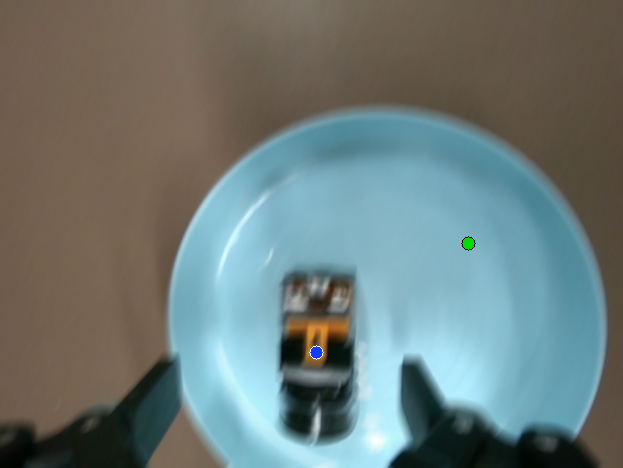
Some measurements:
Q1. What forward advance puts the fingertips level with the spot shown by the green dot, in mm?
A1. Roughly 13 mm

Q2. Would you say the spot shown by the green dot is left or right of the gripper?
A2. Right

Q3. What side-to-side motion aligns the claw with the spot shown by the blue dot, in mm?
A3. Right by 11 mm

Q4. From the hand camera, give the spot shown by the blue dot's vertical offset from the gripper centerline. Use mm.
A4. Up by 17 mm

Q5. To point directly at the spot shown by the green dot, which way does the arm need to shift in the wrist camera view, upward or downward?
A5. Up

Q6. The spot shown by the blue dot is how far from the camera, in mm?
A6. Roughly 154 mm

